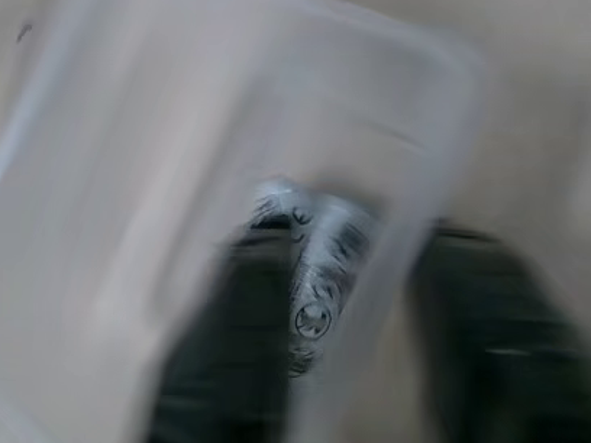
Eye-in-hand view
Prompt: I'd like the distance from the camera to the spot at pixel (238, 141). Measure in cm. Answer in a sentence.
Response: The camera's distance to the spot at pixel (238, 141) comes out to 15.5 cm.

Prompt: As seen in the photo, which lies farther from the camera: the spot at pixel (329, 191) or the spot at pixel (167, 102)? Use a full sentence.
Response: Seen from the camera, of the spot at pixel (329, 191) and the spot at pixel (167, 102) the further one is the spot at pixel (167, 102).

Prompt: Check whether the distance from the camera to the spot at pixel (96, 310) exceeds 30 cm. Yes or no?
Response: no

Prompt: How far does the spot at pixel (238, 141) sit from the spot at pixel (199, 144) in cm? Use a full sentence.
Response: As the crow flies, the spot at pixel (199, 144) to the spot at pixel (238, 141) is 1.3 cm.

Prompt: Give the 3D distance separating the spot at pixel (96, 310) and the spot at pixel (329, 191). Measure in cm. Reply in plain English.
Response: Straight-line distance, the spot at pixel (96, 310) to the spot at pixel (329, 191): 7.9 cm.

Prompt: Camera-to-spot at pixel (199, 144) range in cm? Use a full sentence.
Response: Measured from the camera, the spot at pixel (199, 144) is 16.1 cm away.

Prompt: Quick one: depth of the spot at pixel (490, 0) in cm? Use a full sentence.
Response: The spot at pixel (490, 0) lies at roughly 13.0 cm from the camera.

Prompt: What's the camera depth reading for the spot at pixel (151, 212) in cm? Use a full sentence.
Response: The camera is separated from the spot at pixel (151, 212) by 16.3 cm.

